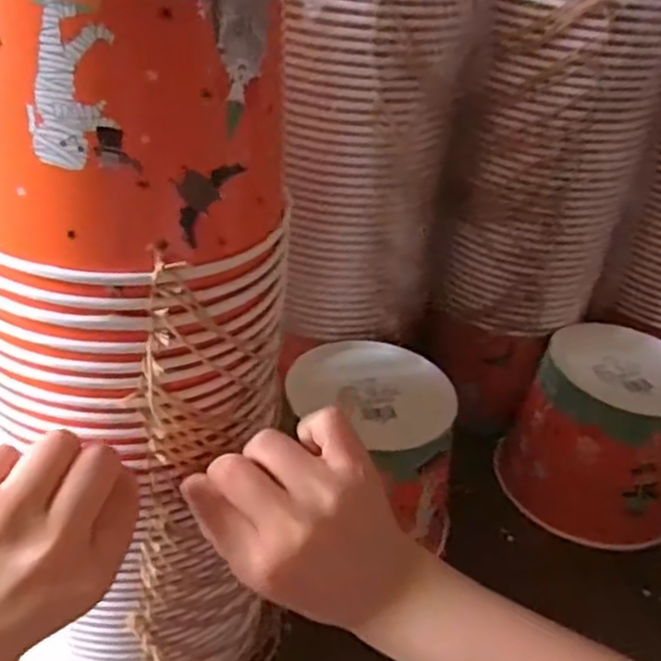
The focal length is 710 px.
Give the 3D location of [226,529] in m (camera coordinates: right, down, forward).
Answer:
(-0.045, 0.085, 0.313)

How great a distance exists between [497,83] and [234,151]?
320 millimetres

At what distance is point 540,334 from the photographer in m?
0.622

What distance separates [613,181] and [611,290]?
119 mm

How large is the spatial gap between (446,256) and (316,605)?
1.203 feet

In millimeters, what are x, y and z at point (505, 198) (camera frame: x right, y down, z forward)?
(145, -111, 574)

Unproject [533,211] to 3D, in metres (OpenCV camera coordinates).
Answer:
(0.167, -0.099, 0.569)

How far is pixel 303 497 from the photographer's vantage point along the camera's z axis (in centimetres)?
31.1

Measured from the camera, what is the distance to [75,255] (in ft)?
0.919

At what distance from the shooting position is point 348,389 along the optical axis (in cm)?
55.5

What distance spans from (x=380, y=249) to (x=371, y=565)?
274 millimetres

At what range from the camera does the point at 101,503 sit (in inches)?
11.36

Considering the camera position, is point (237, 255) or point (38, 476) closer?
point (38, 476)

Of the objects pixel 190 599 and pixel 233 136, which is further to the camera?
pixel 190 599

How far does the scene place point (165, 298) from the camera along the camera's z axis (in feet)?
0.948

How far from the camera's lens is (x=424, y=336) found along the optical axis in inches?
26.39

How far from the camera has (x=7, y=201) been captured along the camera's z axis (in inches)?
10.80

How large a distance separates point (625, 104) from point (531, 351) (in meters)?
0.221

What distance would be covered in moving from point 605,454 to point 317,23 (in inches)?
15.80

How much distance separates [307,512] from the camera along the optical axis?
1.009 feet

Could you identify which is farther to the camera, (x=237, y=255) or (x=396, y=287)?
(x=396, y=287)

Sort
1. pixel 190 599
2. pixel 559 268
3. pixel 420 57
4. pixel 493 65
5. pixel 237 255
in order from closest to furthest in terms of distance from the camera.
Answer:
pixel 237 255, pixel 190 599, pixel 420 57, pixel 493 65, pixel 559 268

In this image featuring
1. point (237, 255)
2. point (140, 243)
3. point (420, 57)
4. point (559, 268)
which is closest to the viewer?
point (140, 243)
